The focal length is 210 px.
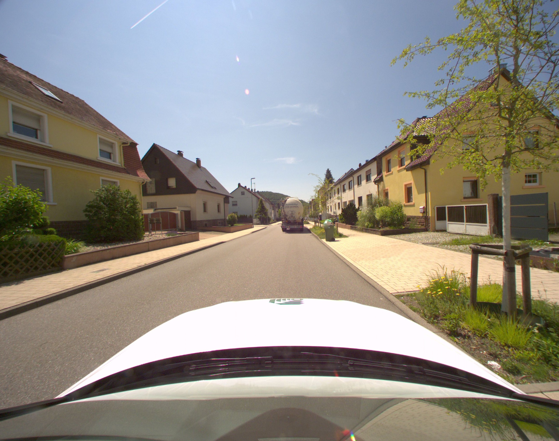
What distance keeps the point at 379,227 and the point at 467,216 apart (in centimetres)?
587

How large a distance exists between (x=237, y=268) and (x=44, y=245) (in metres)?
5.25

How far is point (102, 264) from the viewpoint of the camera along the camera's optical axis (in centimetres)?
706

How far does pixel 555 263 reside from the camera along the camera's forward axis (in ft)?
15.2

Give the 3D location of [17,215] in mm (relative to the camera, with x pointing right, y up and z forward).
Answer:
(-6877, 98, 5411)

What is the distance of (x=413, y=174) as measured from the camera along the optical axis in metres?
15.0

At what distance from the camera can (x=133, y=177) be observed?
45.2 ft

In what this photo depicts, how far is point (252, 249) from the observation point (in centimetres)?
1062

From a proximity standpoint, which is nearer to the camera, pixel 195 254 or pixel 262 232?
pixel 195 254

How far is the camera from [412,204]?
50.7 feet

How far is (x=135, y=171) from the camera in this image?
14.6m

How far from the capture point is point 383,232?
1396cm

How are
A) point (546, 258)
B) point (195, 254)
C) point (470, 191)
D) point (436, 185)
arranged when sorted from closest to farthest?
point (546, 258) → point (195, 254) → point (436, 185) → point (470, 191)

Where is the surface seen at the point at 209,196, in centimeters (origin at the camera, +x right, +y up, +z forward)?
(-931, 288, 2647)

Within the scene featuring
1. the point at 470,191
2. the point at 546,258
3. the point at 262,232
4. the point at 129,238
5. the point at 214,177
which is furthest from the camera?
the point at 214,177

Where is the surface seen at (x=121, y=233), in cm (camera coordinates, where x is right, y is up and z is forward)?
(-804, -69, 1037)

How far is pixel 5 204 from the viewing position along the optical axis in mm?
5224

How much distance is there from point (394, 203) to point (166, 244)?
17.4 meters

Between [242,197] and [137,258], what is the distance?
165 ft

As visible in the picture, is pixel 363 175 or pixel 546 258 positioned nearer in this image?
pixel 546 258

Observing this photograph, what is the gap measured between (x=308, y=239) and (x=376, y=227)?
5556 mm

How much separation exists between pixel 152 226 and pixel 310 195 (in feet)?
56.7

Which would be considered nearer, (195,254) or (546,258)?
(546,258)
